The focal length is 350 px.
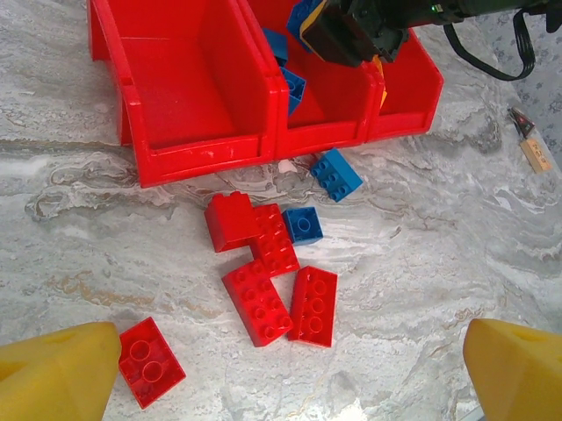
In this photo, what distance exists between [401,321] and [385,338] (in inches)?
1.17

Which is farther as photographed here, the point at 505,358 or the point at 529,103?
the point at 529,103

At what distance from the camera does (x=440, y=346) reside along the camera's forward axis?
1.188 feet

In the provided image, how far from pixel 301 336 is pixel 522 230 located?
0.413 metres

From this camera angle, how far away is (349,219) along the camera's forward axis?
37.2 cm

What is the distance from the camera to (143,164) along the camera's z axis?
25.5 centimetres

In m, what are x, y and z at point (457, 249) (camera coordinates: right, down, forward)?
(0.217, 0.048, 0.430)

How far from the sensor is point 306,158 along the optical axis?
1.247 feet

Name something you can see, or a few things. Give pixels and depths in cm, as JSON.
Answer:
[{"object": "marbled grey table", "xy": [439, 263], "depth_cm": 40.7}, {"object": "bright red plastic tray", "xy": [201, 160], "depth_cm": 28.1}]

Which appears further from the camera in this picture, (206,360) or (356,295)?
(356,295)

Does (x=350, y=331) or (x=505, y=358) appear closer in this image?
(x=505, y=358)

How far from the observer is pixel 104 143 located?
0.949 feet

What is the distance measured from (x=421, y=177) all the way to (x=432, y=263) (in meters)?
0.118

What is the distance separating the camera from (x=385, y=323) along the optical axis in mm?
343

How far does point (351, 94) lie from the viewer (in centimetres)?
37.2

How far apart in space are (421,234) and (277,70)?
25.6cm

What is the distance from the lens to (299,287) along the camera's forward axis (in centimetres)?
30.0

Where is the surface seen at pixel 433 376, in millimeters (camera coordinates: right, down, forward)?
(149, 167, 344)
